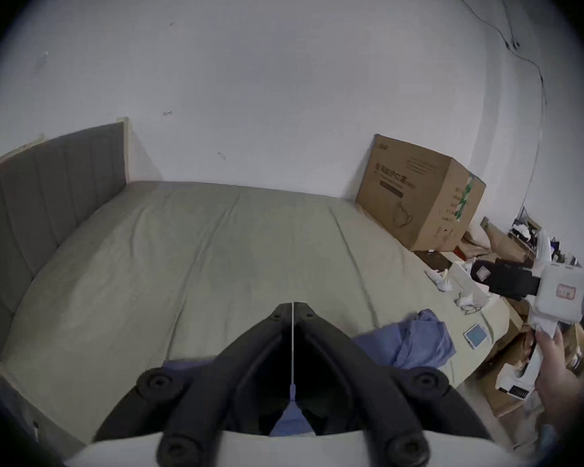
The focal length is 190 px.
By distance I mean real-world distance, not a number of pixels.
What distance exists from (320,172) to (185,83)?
37.56 inches

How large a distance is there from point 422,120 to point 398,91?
0.335 metres

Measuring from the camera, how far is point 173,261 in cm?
46.5

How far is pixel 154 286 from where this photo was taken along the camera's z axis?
381mm

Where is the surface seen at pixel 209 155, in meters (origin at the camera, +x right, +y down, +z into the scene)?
(-0.454, -0.427, 0.945)

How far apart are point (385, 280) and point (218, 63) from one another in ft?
4.066

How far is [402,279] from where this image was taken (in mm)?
624

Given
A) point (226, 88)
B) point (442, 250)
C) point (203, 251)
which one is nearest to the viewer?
point (203, 251)

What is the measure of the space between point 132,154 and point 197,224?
721mm

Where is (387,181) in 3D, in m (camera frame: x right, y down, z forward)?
(0.565, -0.304, 1.024)

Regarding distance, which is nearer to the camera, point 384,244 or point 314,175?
point 384,244

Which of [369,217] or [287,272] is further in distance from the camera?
[369,217]

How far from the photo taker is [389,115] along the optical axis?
3.365 ft

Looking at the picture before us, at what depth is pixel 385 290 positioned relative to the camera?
1.821 feet

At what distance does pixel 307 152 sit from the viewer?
107.1cm

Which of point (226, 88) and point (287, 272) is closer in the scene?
point (287, 272)

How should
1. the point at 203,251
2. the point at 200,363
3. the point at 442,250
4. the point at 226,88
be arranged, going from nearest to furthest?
the point at 200,363 → the point at 203,251 → the point at 226,88 → the point at 442,250

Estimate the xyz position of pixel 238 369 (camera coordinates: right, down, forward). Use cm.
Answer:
(-1.8, 4.7, 5.4)

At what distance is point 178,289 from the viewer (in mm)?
399

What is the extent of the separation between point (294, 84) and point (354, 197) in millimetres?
856

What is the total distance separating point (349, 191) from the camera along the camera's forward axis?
1296 mm

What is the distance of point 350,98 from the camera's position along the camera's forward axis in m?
0.928

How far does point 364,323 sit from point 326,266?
22.4 centimetres
